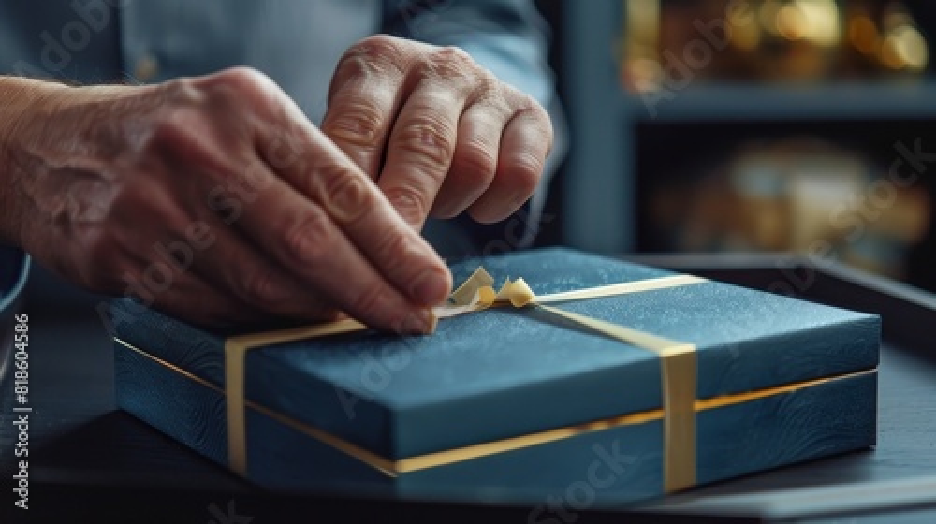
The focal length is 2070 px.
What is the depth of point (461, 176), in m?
0.824
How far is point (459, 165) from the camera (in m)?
0.823
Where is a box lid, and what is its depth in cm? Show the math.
Pixel: (525, 356)
Opposite edges: (126, 339), (878, 334)
Span in the image = √((878 − 126)² + (339 − 334)²) = 752 px
Actual span ≈ 24.9 cm
Depth = focal length × actual span / span in the image = 2070 × 24.9 / 752 = 68.5 cm
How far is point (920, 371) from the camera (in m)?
0.845
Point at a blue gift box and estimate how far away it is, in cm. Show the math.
Pixel: (517, 390)
Opposite edges: (118, 401), (871, 378)
Span in the image = √((871 − 118)² + (401 − 378)²) = 753 px
Actual span ≈ 25.1 cm
Depth = focal length × actual span / span in the image = 2070 × 25.1 / 753 = 69.0 cm
